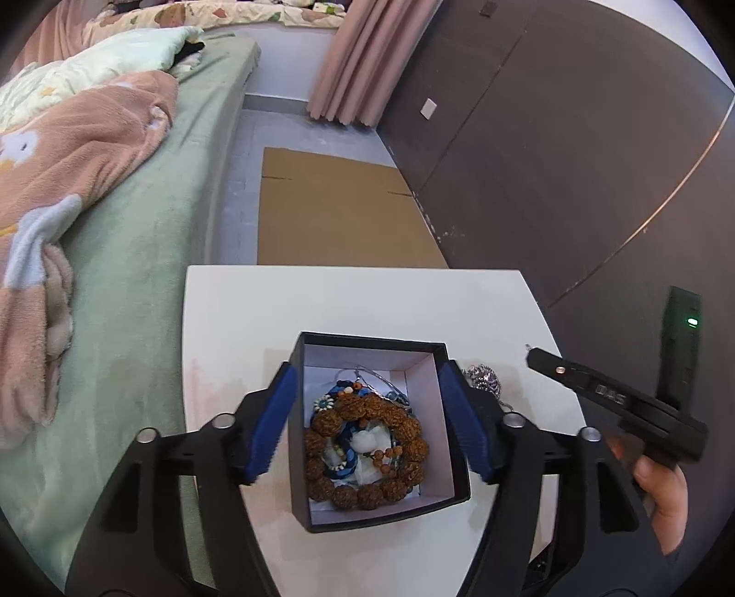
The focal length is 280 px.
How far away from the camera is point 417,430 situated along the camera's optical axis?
0.18 meters

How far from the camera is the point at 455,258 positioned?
1038mm

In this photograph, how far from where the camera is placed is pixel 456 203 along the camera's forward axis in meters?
1.02

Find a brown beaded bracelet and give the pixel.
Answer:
[367, 454]

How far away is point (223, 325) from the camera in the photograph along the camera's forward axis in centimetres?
20.2

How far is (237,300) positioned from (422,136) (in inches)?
50.34

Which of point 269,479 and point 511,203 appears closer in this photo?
point 269,479

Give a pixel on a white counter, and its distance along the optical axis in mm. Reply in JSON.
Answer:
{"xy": [238, 322], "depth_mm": 209}

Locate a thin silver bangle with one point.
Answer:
(380, 381)

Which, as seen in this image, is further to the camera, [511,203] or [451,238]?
[451,238]

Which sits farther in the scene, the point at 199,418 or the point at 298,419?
the point at 199,418

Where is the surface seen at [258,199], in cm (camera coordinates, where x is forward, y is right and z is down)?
(91.1, -38.8, -34.0)

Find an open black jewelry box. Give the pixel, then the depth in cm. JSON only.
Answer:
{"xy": [298, 441], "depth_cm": 13.6}

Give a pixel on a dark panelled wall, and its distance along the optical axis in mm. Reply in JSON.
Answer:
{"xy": [574, 138], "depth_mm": 549}

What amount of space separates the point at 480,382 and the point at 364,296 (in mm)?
147

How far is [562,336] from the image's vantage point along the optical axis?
64.4cm

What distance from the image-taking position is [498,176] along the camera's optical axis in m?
0.83

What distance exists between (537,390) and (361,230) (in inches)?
32.83

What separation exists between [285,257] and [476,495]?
775 millimetres

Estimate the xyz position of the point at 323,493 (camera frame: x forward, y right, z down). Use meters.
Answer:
(0.147, -0.029, 0.128)

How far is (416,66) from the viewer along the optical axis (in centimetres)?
114.7

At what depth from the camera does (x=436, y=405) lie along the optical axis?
19.3 cm
